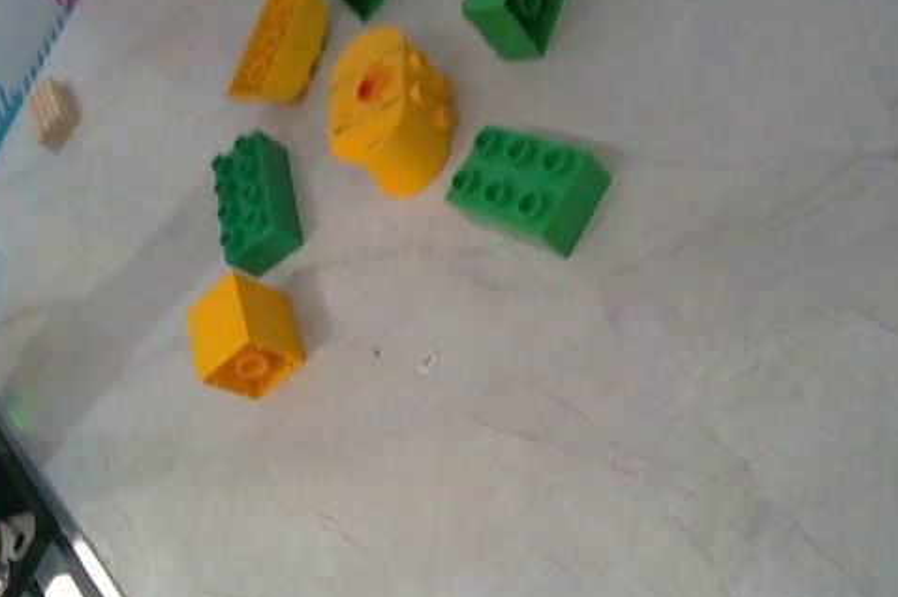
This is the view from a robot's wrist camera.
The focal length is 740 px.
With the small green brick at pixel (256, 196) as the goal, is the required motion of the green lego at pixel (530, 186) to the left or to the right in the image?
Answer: left
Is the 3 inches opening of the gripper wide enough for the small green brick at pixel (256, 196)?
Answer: yes
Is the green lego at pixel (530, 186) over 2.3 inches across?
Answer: no
